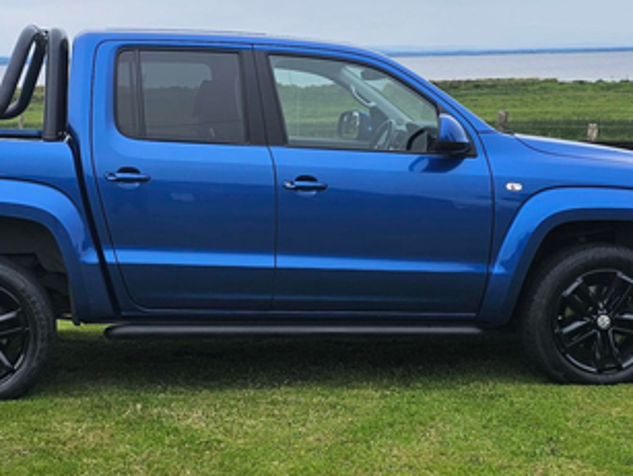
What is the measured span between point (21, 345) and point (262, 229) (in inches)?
54.5

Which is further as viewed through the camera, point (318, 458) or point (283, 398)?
point (283, 398)

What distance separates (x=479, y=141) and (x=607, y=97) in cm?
4966

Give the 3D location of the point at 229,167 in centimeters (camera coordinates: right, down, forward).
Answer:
(-45, -36, 509)

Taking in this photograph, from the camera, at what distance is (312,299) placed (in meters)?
5.33

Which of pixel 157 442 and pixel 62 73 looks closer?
pixel 157 442

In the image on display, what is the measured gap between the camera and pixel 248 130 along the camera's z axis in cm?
523

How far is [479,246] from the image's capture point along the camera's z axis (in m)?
5.42

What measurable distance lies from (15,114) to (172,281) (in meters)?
1.33

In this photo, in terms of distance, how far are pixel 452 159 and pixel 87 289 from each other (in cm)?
205

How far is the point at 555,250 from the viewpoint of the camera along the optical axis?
5772mm

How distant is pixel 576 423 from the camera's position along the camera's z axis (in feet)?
16.0

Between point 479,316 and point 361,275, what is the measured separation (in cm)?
73

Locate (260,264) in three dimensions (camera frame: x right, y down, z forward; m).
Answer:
(-0.29, 0.14, 5.18)

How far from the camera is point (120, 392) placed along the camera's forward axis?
17.1ft

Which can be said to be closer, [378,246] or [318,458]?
[318,458]

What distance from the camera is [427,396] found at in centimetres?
529

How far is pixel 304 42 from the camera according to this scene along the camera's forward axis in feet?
17.8

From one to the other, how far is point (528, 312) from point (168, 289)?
196cm

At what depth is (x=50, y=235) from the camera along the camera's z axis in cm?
512

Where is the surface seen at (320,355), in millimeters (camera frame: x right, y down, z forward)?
(21, 728, 6214)
